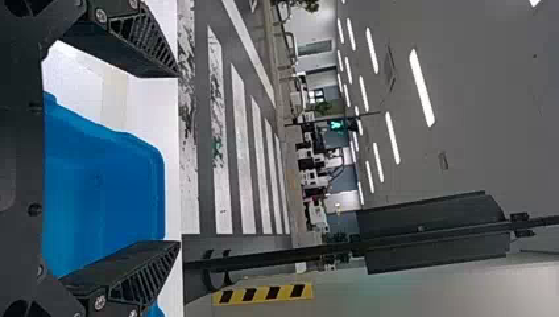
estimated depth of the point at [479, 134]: 2.898 meters
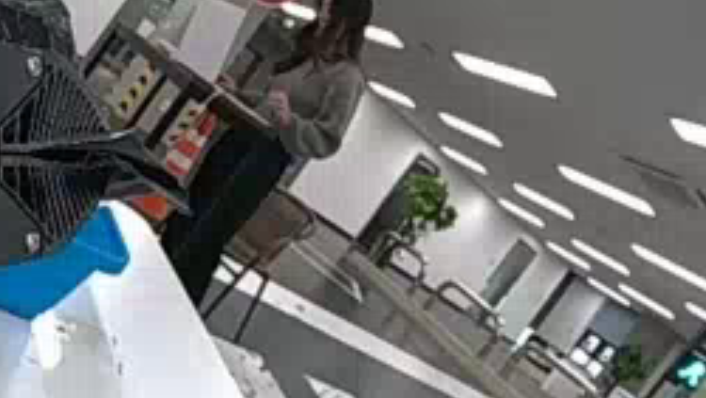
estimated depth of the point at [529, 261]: 7.140 meters
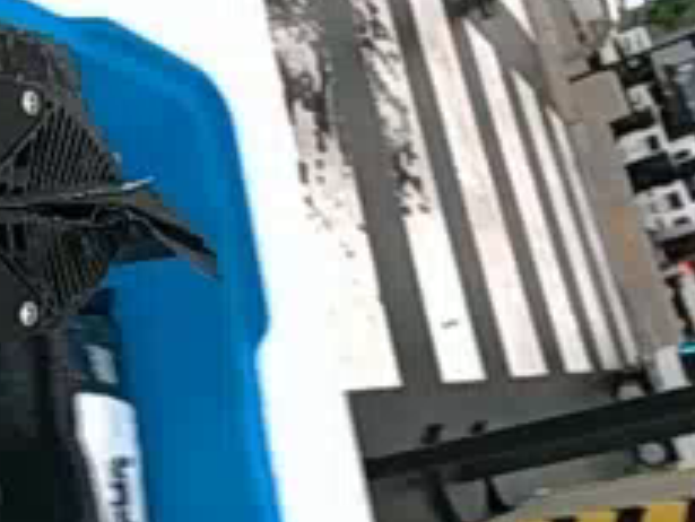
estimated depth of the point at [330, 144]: 2.327 meters
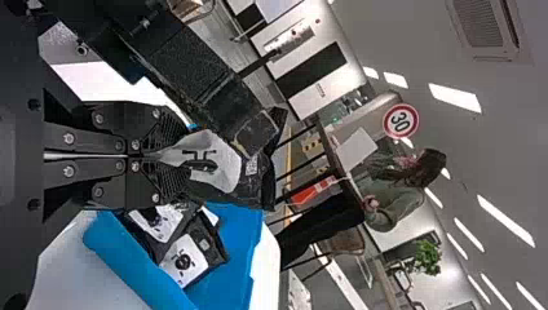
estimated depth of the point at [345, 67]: 6.865 meters
